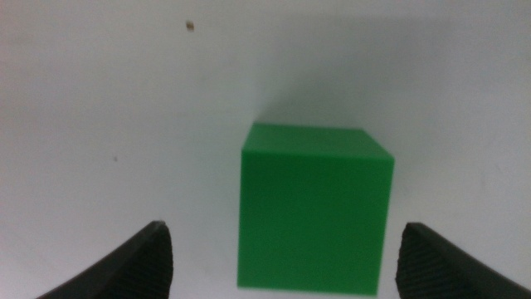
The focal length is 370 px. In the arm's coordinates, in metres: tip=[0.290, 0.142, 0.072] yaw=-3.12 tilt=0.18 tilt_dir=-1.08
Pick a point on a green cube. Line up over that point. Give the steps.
Green cube: at (315, 207)
Going straight down, the gripper lands at: (287, 240)
Error right in the picture ≈ 0.008 m
Error up in the picture ≈ 0.012 m
Picture right, in the arm's axes = (cos(yaw), sin(yaw)) = (cos(-3.12), sin(-3.12)) = (-1.000, -0.022)
Picture up, in the arm's axes = (-sin(yaw), cos(yaw)) = (0.022, -1.000)
Move = error right × picture right + error up × picture up = 0.008 × (-1.000, -0.022) + 0.012 × (0.022, -1.000) = (-0.008, -0.012) m
Goal = tip + move = (0.290, 0.142) + (-0.008, -0.012) = (0.282, 0.130) m
Length of the move = √((-0.008)² + (-0.012)²) = 0.014 m
Lined up before the move (within 0.02 m)? 0.014 < 0.02, so yes
